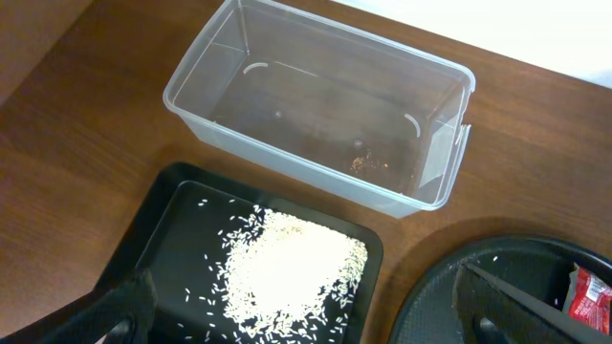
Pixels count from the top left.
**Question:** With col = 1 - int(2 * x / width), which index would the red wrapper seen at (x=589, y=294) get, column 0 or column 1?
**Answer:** column 0

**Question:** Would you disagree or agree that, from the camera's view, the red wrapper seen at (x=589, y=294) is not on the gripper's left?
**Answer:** agree

